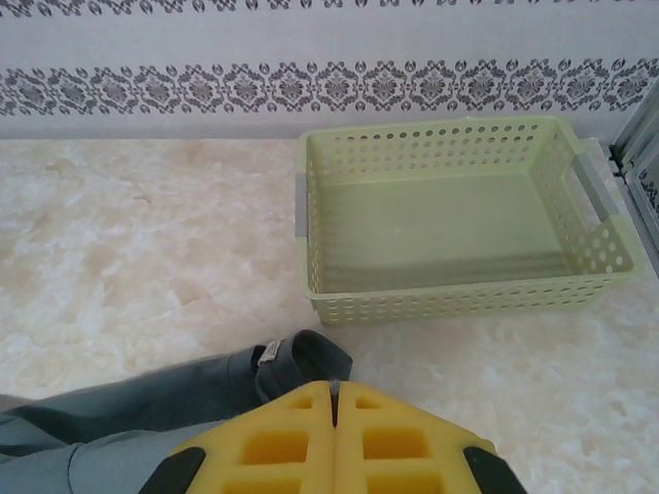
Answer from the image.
Give the true size of the light green perforated basket seen at (463, 300) along its longest axis. A rough figure will do. ~12 inches.
Camera-to-light green perforated basket seen at (463, 300) range? A rough figure will do. ~14 inches.
